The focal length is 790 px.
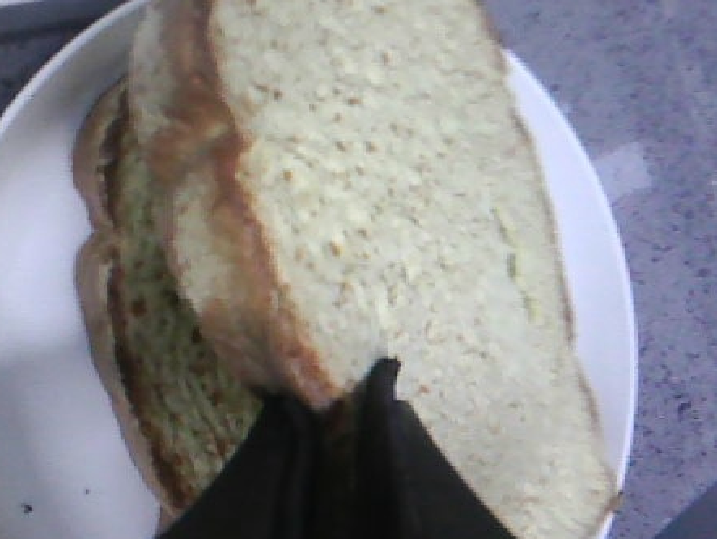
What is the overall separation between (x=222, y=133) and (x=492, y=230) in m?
0.07

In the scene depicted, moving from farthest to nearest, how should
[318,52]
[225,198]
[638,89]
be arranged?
[638,89]
[318,52]
[225,198]

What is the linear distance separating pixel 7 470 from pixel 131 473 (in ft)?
0.08

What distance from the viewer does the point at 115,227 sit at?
0.15m

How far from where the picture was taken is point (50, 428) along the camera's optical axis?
16.3 centimetres

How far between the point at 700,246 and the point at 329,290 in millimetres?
209

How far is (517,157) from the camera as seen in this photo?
0.589 feet

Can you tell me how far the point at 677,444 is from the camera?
0.27m

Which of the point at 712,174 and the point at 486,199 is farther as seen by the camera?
the point at 712,174

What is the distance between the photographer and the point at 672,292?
10.90 inches

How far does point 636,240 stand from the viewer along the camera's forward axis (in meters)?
0.27

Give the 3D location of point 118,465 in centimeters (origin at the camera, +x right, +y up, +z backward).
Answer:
(-5.1, -4.2, -17.0)

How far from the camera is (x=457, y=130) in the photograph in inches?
6.50

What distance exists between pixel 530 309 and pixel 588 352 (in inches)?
2.69

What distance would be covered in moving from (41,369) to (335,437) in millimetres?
78

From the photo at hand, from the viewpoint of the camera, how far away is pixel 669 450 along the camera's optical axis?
0.883 feet

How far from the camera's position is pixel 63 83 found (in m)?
0.15

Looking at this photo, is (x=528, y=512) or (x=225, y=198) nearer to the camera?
(x=225, y=198)

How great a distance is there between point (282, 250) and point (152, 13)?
43mm

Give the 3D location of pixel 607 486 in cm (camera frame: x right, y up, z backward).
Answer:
(5.7, -4.9, -18.2)

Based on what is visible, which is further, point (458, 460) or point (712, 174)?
point (712, 174)

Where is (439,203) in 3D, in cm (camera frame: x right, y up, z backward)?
(1.6, 1.3, -15.5)

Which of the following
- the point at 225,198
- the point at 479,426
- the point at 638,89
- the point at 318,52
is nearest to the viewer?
the point at 225,198
